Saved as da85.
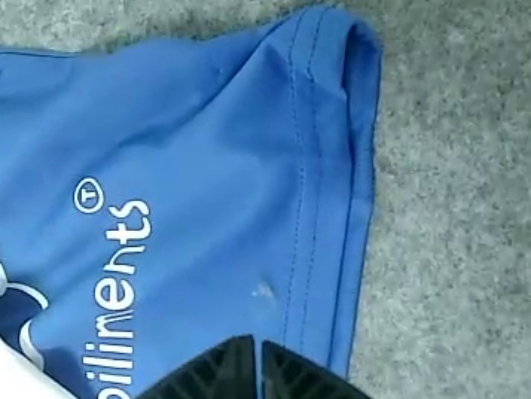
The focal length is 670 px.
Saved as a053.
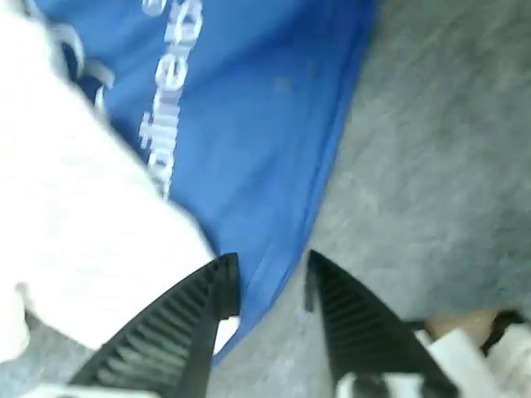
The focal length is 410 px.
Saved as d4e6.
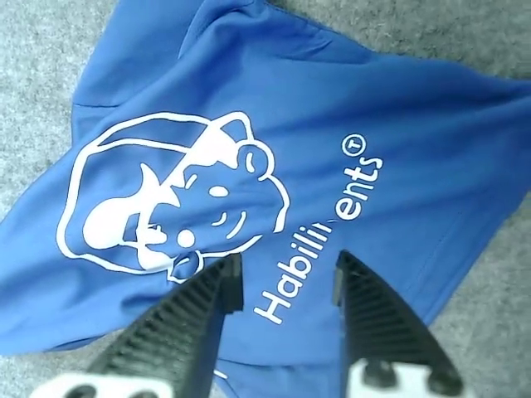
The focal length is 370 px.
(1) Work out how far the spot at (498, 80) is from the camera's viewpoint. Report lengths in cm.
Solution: 19.1 centimeters.
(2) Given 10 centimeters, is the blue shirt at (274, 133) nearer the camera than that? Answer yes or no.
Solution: No.
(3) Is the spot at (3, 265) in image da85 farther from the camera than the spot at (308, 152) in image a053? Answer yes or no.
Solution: Yes.
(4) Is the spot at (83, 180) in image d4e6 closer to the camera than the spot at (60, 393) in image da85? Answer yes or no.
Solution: Yes.
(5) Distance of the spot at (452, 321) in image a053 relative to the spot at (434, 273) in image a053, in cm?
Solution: 3.6 centimeters.
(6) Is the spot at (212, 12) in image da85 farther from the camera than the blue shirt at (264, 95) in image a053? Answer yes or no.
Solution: Yes.
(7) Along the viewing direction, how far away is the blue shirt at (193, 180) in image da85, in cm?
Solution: 22.6 centimeters.
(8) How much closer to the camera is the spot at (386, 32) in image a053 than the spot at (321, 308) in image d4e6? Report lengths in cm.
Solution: 4.6 centimeters.
